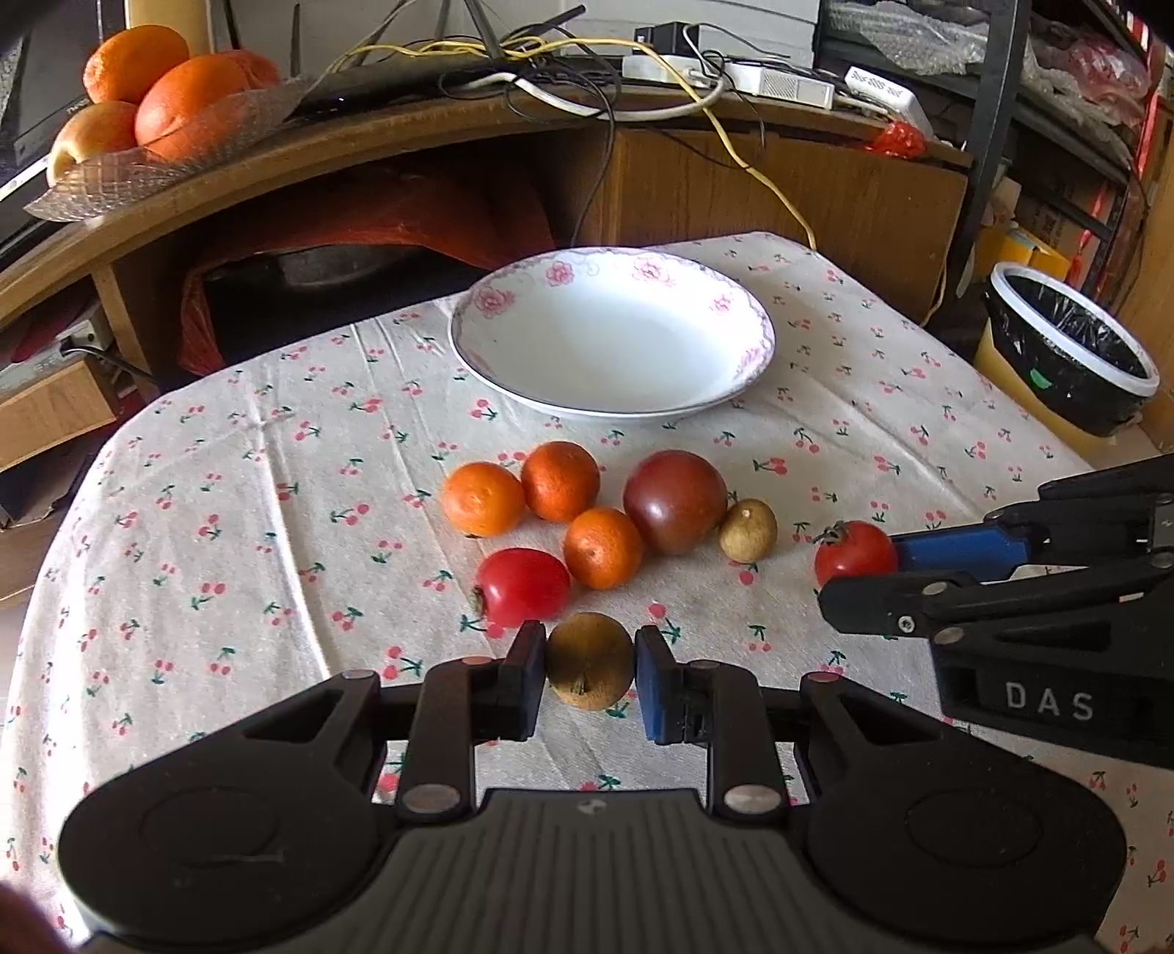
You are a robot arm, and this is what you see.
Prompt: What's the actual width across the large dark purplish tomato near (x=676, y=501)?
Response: about 4.0 cm

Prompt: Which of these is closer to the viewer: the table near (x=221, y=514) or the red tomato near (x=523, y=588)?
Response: the red tomato

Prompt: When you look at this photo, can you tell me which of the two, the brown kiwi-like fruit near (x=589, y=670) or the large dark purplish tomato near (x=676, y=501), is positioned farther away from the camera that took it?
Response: the large dark purplish tomato

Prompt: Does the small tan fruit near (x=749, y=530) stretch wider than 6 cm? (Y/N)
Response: N

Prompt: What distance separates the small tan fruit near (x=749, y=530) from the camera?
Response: about 21.4 cm

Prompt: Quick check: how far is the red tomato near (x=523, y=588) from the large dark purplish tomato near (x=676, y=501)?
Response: about 6.7 cm

